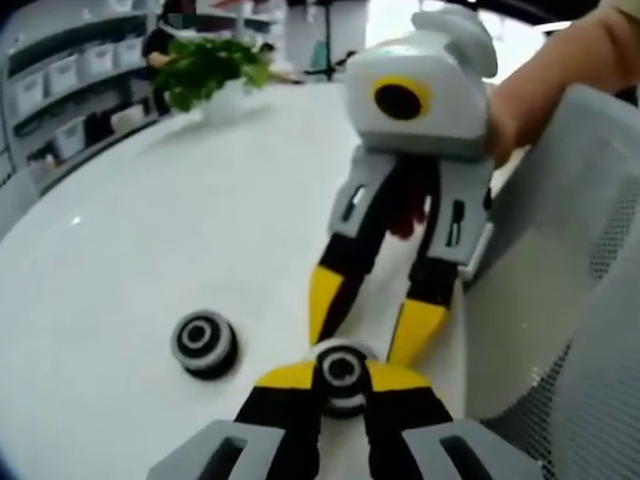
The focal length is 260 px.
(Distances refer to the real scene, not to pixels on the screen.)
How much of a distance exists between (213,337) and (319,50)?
207.1 cm

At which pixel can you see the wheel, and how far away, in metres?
(342, 376), 0.122 metres

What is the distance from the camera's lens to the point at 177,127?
29.15 inches

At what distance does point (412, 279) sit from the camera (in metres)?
0.12

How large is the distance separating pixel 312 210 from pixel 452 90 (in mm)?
200

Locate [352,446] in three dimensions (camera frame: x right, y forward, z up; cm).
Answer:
(1.5, 10.3, -10.9)

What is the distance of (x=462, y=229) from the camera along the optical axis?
0.11 metres

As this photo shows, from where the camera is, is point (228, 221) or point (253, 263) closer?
point (253, 263)

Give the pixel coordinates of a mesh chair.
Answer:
(594, 309)

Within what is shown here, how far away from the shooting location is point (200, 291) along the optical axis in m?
0.19

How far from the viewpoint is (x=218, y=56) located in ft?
1.71

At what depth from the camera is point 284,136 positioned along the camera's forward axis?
0.50 meters

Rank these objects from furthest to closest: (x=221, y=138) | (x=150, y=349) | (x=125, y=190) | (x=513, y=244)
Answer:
1. (x=221, y=138)
2. (x=125, y=190)
3. (x=513, y=244)
4. (x=150, y=349)

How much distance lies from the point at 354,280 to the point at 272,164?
29.0cm

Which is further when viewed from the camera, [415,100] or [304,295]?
[304,295]

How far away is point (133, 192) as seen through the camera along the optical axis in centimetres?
36.3

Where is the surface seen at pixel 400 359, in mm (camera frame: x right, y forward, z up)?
(38, 111, -58)

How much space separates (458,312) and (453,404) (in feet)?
0.23

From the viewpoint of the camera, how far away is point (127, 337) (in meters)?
0.15
